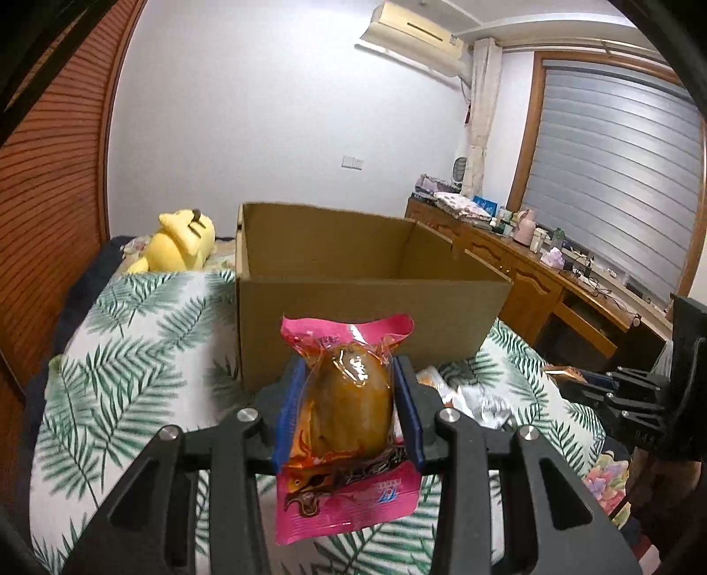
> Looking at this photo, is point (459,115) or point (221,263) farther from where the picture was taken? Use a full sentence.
Of point (459,115) and point (221,263), the one farther from the camera is point (459,115).
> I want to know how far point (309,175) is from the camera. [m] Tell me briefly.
The image puts point (309,175) at a depth of 1.91 m.
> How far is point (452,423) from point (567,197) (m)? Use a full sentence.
In the real scene, point (452,423) and point (567,197) are separated by 2.04 m, point to point.
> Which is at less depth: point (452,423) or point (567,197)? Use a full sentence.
Checking point (452,423) against point (567,197), the one with less depth is point (452,423).
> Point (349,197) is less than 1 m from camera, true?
No
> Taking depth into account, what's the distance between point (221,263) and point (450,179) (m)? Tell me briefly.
Point (221,263) and point (450,179) sit about 2.20 m from each other.
